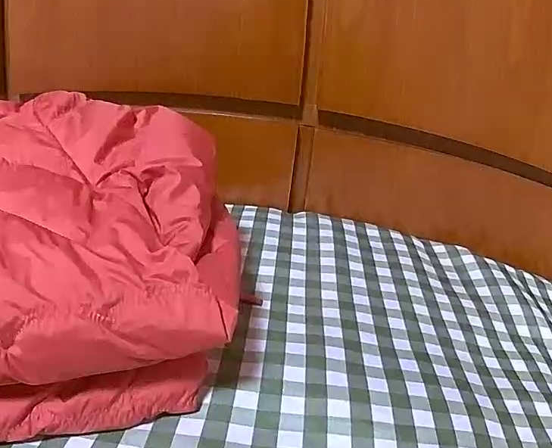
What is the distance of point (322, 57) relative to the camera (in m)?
0.491

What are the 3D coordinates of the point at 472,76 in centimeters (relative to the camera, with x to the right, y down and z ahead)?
(22.9, -18.0, 48.5)

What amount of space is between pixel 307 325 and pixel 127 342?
6.67 inches

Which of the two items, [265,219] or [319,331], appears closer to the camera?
[319,331]

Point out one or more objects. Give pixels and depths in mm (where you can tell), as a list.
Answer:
- green-and-white checked bedcover (435, 368): 314 mm
- jacket (19, 277)

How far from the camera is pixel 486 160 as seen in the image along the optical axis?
0.523m

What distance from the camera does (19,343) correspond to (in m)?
0.171

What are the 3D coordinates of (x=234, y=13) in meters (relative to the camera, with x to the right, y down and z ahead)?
(-0.032, -0.234, 0.473)

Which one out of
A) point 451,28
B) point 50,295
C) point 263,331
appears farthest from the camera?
point 451,28

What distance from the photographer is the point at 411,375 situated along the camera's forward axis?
0.300 metres

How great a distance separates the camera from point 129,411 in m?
0.213

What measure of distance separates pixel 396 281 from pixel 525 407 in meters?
0.173

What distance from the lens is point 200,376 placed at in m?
0.235

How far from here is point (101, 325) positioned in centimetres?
18.5

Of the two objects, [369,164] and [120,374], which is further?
[369,164]

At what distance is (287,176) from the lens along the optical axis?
545mm

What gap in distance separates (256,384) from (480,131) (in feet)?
1.359
